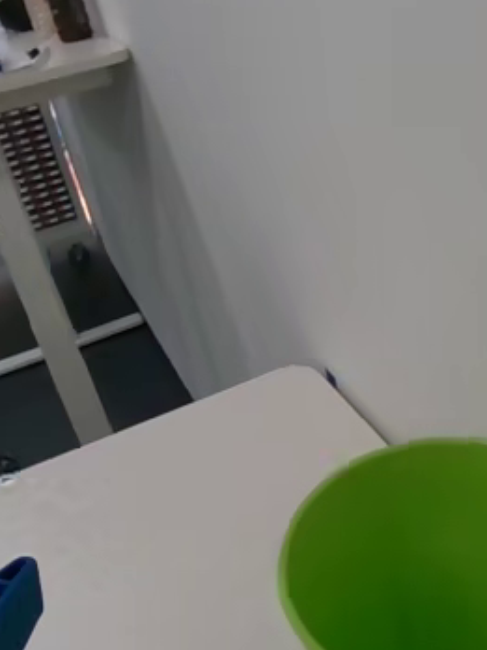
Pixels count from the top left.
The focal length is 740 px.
Comparing how far the green bin near (441, 602) and point (140, 271) are from the camera, the farther is point (140, 271).
The estimated depth of point (443, 593) from the camera is 45.0 centimeters.
Looking at point (172, 47) and point (84, 77), the camera sits closer to point (172, 47).
Point (73, 460) is at a depth of 84.1 centimeters.
Of point (247, 492) and point (435, 109), the camera is closer to point (435, 109).
